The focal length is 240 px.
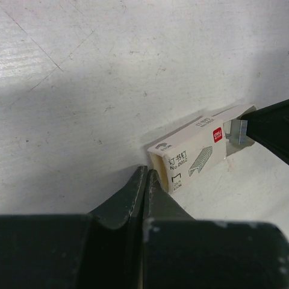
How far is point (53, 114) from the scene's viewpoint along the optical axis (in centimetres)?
12.2

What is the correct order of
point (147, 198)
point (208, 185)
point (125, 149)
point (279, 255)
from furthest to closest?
point (208, 185) → point (125, 149) → point (147, 198) → point (279, 255)

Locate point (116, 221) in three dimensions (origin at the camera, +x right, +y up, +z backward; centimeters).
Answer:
(-0.8, -2.3, -7.0)

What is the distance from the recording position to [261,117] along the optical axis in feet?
0.533

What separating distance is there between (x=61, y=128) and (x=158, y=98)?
61mm

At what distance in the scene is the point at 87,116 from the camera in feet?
0.428

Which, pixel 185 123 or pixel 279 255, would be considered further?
pixel 185 123

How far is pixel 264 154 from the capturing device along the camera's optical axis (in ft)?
0.685

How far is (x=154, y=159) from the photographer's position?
0.476 feet

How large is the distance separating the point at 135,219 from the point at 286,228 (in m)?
0.251

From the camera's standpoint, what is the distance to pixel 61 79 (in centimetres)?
12.1

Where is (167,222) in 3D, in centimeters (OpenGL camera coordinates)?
(0.3, -1.1, -3.2)

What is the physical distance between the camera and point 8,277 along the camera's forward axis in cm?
2.9

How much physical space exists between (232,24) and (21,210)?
179mm

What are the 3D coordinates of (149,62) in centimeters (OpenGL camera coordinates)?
(0.3, 4.9, -14.2)

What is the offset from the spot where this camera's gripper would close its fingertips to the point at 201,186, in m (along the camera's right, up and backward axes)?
(0.042, -0.014, -0.030)

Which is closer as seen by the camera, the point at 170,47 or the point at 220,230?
the point at 220,230

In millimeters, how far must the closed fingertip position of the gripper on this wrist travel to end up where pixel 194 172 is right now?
30

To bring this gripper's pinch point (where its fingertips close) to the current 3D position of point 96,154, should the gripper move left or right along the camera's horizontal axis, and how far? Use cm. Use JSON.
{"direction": "left", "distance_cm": 2.9}

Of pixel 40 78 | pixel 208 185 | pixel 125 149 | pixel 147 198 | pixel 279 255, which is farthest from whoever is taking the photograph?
pixel 208 185

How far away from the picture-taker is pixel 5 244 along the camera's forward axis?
0.031m

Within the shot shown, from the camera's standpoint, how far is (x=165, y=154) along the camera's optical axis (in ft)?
0.438

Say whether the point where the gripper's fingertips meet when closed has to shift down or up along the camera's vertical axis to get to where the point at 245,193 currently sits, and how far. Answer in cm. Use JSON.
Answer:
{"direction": "down", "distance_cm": 2.5}

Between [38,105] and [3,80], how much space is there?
0.058 feet

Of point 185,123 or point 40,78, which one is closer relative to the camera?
point 40,78

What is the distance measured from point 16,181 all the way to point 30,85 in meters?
0.047
